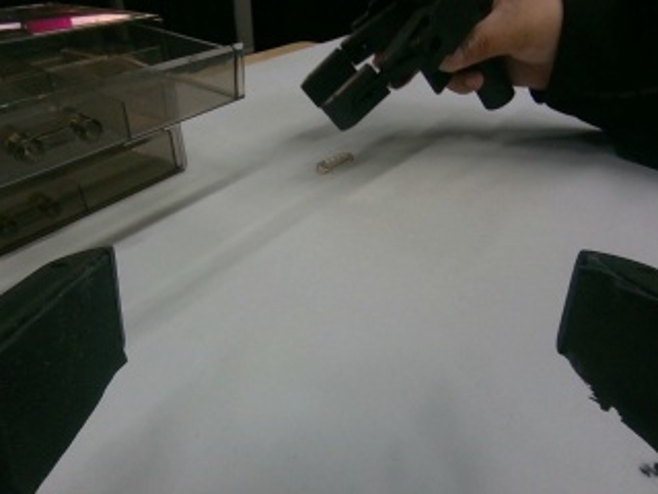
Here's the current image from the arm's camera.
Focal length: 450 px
> how far is pixel x=35, y=431 from pixel x=173, y=196 in real life
(in meters) Answer in a sentence.
My estimate is 0.251 metres.
> how far is pixel x=192, y=433 from pixel x=208, y=392 in real life
(in meters) Answer in a sentence.
My estimate is 0.018 metres.
> how far is pixel x=140, y=250 from pixel x=175, y=85 in real life
(in meters) Answer in a sentence.
My estimate is 0.094 metres.
> How far does pixel x=175, y=85 lie from the point of view of this shot? (in meters) Answer in a sentence.
It's roughly 0.216 metres from the lens.
> I'd like the distance from the camera to pixel x=35, y=431. (in meters) Answer in a sentence.
Its depth is about 0.064 metres.
> Is pixel x=173, y=196 farther from the camera than pixel x=297, y=155, or is it the other way around? Answer in a sentence.
Pixel x=297, y=155 is more distant.
> Distance of pixel x=192, y=433 from camera < 0.38 metres?
Yes
> How far away from the viewer does pixel x=208, y=392 sit? (in meters) Answer in a sentence.
The camera is 0.176 metres from pixel x=208, y=392.
